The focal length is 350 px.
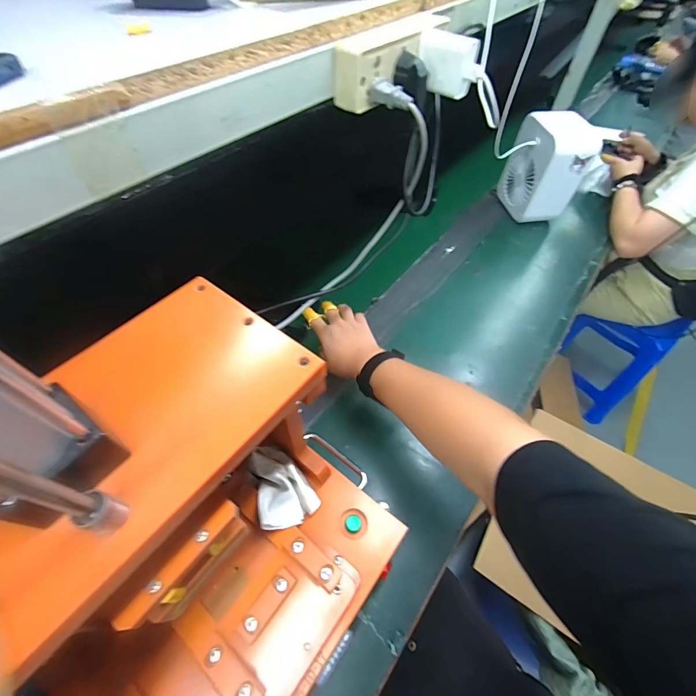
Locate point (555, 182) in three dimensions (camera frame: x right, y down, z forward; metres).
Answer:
(0.491, -0.391, 0.819)

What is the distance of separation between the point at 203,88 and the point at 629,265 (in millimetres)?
1206

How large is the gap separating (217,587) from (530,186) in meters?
0.988

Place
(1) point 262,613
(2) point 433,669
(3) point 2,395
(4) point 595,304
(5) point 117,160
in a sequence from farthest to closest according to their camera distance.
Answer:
(4) point 595,304
(2) point 433,669
(1) point 262,613
(5) point 117,160
(3) point 2,395

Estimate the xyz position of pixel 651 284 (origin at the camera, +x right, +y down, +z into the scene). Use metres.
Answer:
(0.886, -0.185, 1.011)

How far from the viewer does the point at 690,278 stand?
0.950 meters

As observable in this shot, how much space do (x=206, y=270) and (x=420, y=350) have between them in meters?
0.663

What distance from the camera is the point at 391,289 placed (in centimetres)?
73.6

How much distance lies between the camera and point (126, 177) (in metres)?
0.235

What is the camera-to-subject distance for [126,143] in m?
0.227

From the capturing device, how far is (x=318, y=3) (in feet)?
1.178

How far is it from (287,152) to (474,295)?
64.8cm

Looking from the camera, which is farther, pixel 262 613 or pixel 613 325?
pixel 613 325

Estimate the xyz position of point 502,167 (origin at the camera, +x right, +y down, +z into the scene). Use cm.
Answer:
(42.6, -49.8, 95.7)

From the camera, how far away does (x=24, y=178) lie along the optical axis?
19.5 centimetres

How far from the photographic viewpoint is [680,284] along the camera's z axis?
3.202 feet

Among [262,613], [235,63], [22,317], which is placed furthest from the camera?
[22,317]

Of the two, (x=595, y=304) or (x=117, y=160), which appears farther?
(x=595, y=304)

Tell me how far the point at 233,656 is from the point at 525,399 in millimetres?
537

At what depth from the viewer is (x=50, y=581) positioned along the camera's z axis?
0.147 meters

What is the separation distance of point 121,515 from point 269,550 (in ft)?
0.675

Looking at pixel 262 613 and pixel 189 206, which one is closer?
pixel 262 613

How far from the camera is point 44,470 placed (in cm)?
13.9
